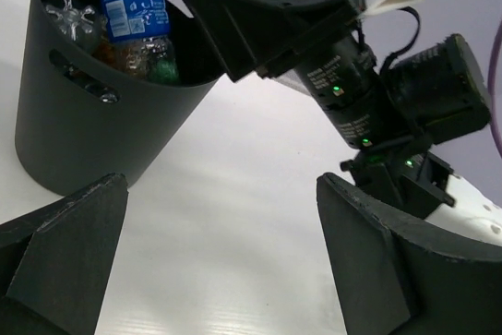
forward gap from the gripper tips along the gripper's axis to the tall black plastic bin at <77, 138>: 14 cm
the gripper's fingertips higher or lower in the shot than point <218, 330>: higher
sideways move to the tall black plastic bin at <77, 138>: left: 15 cm
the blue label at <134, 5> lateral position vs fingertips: left: 9 cm
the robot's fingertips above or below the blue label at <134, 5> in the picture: below
